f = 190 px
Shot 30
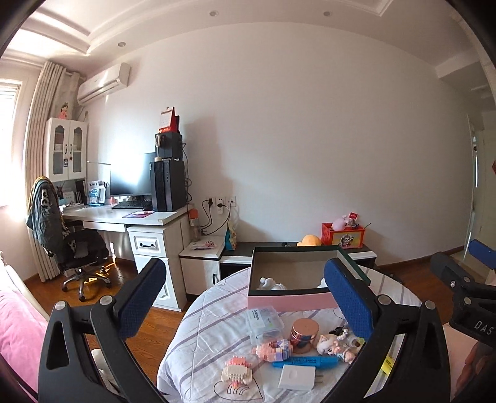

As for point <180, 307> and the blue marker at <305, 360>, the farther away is point <180, 307>.
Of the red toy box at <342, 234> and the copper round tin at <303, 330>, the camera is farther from the red toy box.
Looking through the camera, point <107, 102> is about 1.57 meters away.
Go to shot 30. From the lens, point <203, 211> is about 1.60 meters away.
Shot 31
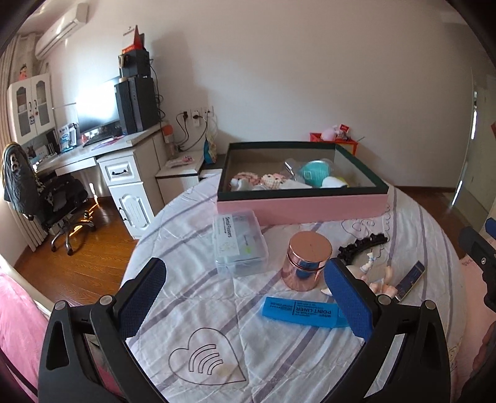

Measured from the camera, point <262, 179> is 0.34 meters away.
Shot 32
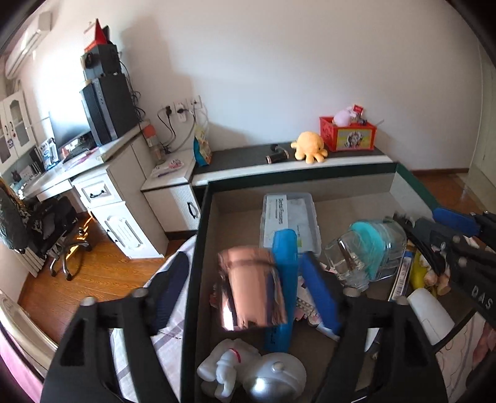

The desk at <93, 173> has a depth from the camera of 0.68 meters.
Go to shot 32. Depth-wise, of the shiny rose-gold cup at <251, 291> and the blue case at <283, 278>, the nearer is the shiny rose-gold cup.
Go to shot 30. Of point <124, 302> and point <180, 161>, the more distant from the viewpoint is point <180, 161>.
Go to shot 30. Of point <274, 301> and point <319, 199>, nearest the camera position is point <274, 301>.
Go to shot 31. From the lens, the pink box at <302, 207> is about 0.27 meters away.
